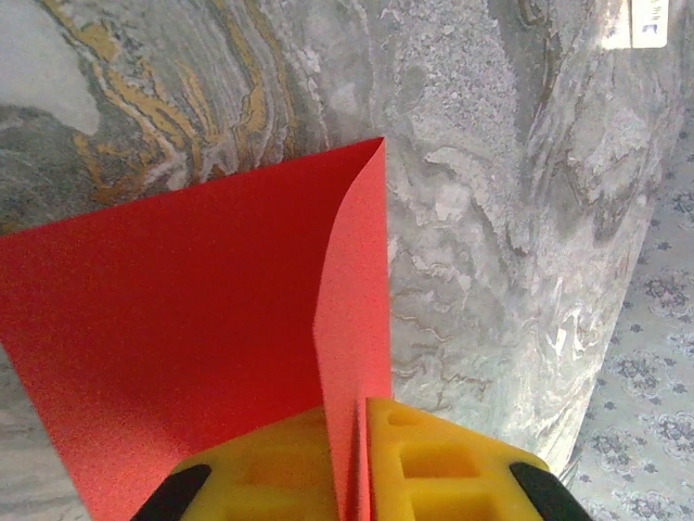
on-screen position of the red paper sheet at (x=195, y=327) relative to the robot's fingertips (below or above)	above
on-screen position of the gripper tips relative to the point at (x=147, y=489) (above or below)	above
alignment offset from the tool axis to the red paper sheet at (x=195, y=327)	left: 3.5 cm, then up: 2.0 cm
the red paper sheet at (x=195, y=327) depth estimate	9.0 cm
